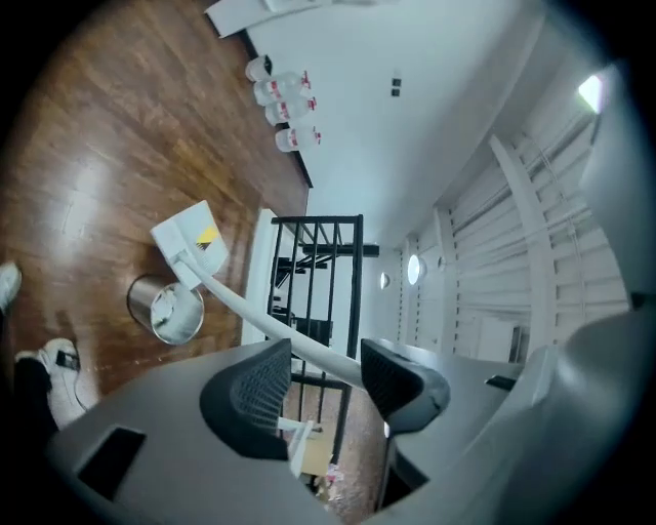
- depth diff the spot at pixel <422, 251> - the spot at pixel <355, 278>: 2673 millimeters
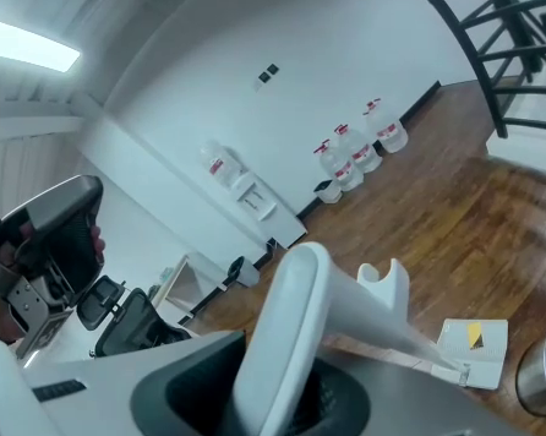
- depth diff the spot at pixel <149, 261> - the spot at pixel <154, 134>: 480 millimeters
